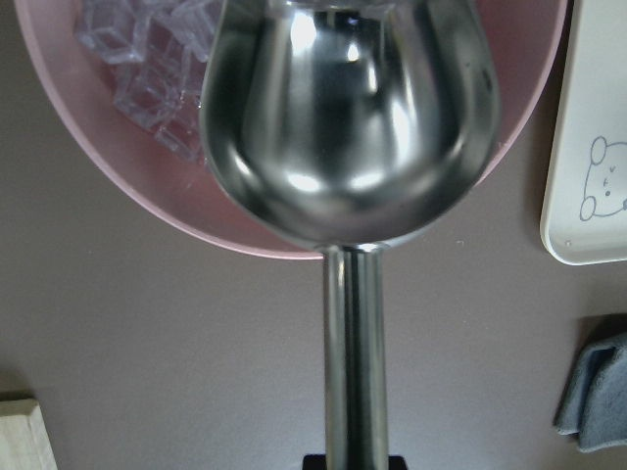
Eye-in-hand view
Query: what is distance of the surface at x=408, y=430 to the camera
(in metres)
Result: Approx. 0.363 m
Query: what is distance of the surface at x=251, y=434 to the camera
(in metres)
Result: Approx. 0.337 m
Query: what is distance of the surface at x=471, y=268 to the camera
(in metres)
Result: Approx. 0.323 m
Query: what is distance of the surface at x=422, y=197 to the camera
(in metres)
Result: Approx. 0.103 m
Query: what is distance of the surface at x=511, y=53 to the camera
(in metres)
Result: Approx. 0.196 m
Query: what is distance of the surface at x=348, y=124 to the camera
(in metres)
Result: Approx. 0.097 m
